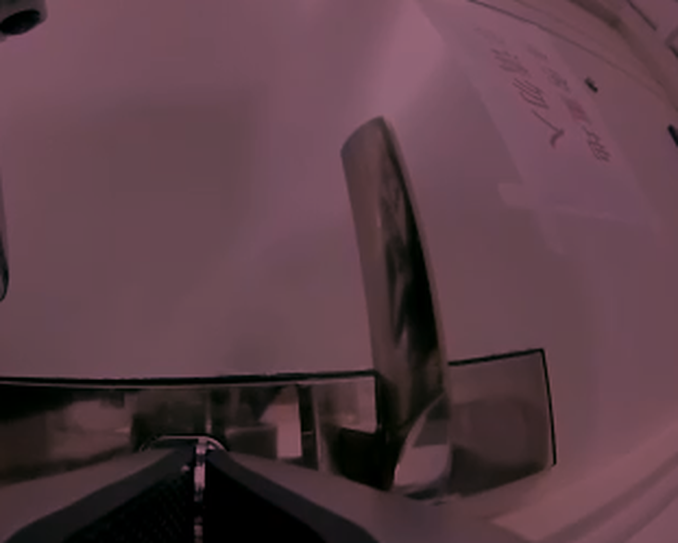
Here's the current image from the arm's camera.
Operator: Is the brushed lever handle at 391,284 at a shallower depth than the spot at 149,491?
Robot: Nope.
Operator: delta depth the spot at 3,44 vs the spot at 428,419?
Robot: 0.07 m.
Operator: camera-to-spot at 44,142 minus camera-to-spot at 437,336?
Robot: 0.05 m.
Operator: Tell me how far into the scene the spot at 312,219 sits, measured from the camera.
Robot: 0.19 m.
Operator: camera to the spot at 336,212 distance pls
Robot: 0.20 m.
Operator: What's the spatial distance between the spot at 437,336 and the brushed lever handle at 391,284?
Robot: 0.02 m.
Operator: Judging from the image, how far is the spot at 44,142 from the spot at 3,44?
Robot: 0.17 m.
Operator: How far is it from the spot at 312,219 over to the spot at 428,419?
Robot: 0.12 m.
